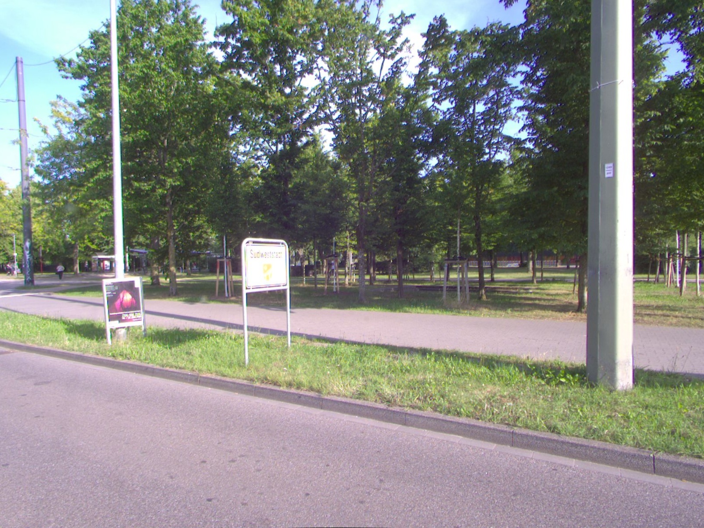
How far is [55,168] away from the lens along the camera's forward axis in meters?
23.9

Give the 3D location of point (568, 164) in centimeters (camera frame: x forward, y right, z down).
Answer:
(1067, 523, -231)

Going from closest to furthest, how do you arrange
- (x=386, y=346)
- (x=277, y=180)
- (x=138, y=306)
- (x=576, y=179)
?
1. (x=386, y=346)
2. (x=138, y=306)
3. (x=576, y=179)
4. (x=277, y=180)

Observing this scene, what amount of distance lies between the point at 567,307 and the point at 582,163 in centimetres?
399

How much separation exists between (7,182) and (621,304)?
5312cm

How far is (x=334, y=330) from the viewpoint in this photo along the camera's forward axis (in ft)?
28.2

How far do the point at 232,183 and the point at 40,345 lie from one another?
940 cm

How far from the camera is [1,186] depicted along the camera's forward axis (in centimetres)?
4137

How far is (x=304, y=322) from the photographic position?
9.64m

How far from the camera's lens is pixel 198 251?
21743mm

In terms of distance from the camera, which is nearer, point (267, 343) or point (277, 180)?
point (267, 343)

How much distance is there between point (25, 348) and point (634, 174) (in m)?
10.4

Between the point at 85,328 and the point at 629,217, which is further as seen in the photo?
the point at 85,328

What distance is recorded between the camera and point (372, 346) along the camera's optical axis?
6.97 metres

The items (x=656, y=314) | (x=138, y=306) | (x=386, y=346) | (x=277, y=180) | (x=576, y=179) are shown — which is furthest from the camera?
(x=277, y=180)

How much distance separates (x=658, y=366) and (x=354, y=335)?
179 inches

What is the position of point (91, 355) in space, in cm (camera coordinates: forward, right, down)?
(718, -445, 150)

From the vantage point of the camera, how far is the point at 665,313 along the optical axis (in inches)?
405

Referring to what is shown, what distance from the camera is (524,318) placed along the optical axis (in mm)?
9792

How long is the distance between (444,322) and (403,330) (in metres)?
1.15

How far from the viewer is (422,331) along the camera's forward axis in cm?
817

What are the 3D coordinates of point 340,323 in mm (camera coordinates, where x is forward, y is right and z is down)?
(9317, -250, 1236)

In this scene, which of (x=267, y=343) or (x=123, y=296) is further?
(x=123, y=296)
